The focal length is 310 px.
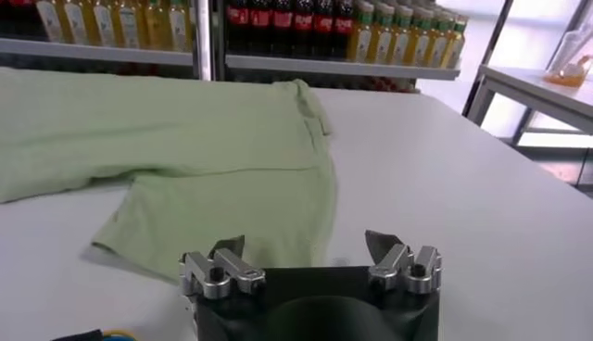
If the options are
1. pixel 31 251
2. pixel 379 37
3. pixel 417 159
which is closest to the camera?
pixel 31 251

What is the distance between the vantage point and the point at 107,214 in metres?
0.25

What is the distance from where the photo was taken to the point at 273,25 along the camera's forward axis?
40.12 inches

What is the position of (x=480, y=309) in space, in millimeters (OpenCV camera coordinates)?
(127, 94, 214)

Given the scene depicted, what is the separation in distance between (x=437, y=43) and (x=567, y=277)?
1.08 metres

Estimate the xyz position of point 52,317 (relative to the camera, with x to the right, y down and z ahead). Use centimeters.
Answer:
(-14.4, 8.3, 17.7)

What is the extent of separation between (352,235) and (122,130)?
0.30 m

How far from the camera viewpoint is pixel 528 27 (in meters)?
1.80

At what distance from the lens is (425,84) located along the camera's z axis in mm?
1803

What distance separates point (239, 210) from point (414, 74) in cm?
108.4

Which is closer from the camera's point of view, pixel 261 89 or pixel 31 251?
pixel 31 251

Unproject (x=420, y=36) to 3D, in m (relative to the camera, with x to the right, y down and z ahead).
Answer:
(0.432, -0.494, 1.097)

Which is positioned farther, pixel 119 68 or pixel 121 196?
pixel 119 68

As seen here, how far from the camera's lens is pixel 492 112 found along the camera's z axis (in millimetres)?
2182

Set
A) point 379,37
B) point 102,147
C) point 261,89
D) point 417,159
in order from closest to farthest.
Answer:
point 102,147, point 417,159, point 261,89, point 379,37

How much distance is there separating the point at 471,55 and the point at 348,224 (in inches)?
75.05

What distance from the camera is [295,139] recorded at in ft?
1.30

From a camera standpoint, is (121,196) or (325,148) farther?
(325,148)

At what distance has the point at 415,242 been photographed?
0.26 meters

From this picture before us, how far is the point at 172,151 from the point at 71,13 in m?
0.90

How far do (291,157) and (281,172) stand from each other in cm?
3.7

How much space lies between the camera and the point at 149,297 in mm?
194

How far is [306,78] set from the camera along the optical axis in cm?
133.0
